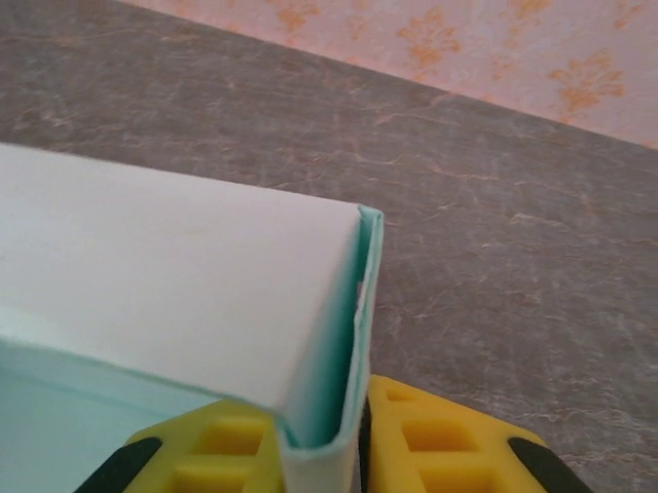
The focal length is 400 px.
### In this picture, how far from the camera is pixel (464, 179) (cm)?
Somewhere near 29.5 cm.

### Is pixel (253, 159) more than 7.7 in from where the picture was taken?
yes

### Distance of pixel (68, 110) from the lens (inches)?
12.1 in or so.

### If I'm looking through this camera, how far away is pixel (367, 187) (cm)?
That's 27.9 cm.

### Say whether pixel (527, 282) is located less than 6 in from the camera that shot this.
no

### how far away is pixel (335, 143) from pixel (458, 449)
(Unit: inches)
Close to 10.5 in.

